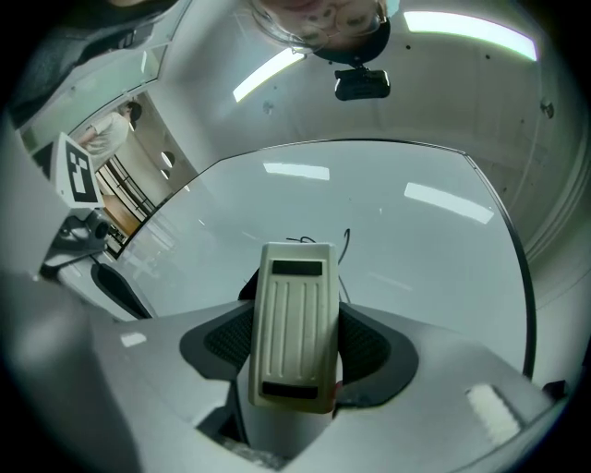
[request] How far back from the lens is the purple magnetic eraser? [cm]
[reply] I can't spot any purple magnetic eraser.
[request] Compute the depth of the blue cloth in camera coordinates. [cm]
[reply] I can't spot any blue cloth.
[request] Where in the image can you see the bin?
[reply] The camera can't see the bin from here.
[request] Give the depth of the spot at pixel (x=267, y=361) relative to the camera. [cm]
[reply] About 7.6 centimetres
